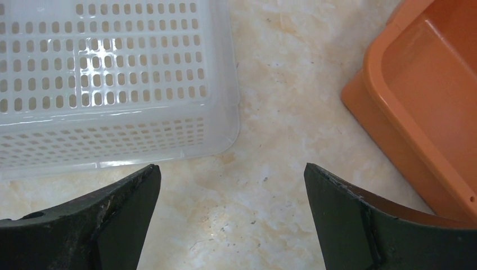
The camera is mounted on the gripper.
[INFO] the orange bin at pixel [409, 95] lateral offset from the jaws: right 0.271 m
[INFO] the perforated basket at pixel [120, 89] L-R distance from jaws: left 0.093 m
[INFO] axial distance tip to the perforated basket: 0.078 m
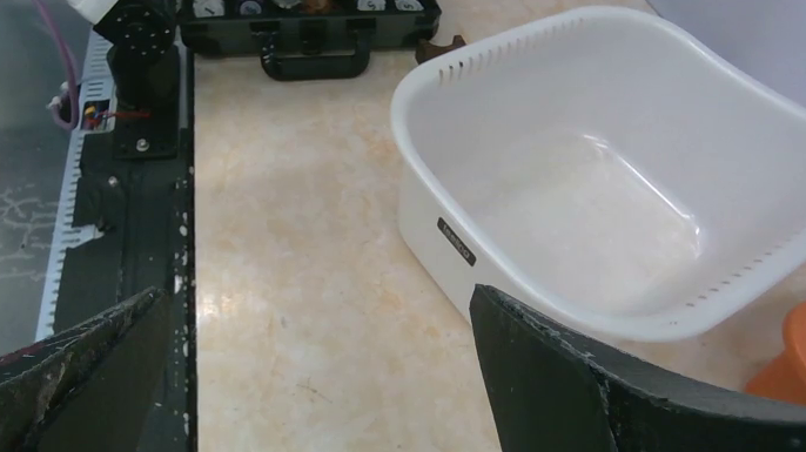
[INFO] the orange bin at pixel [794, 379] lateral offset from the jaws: right 0.341 m
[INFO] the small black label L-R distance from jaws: right 0.109 m
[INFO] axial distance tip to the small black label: 0.149 m
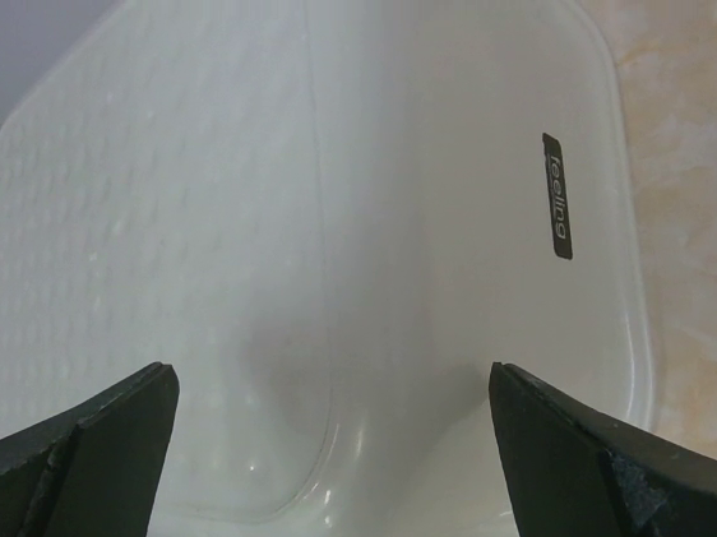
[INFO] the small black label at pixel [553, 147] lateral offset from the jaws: right 0.081 m
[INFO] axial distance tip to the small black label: 0.091 m
